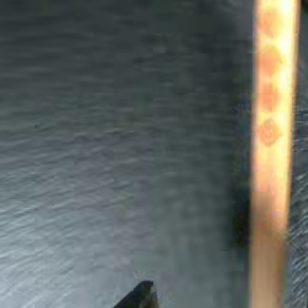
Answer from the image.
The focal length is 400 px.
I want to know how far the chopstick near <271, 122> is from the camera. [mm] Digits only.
85
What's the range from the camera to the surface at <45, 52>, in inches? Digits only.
4.7
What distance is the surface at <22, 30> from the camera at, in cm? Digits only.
12.1
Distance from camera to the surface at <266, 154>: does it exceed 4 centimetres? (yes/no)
yes
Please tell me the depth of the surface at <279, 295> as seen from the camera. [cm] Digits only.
9.6
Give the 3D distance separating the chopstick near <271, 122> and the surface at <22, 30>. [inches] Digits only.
3.0
